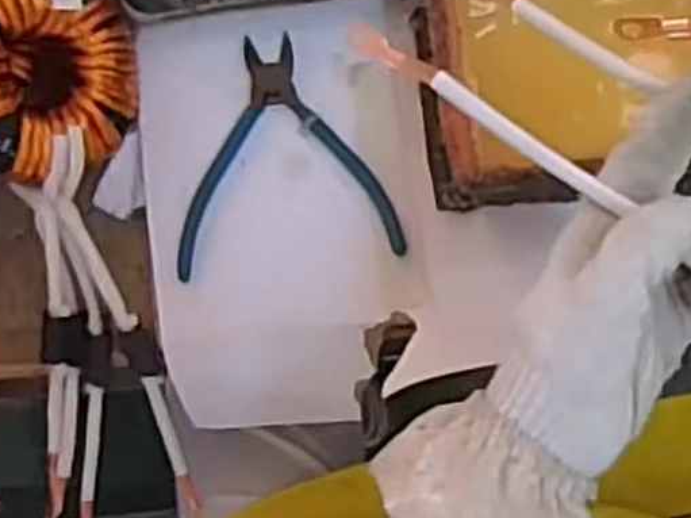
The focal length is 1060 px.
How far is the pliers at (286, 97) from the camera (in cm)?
60.5
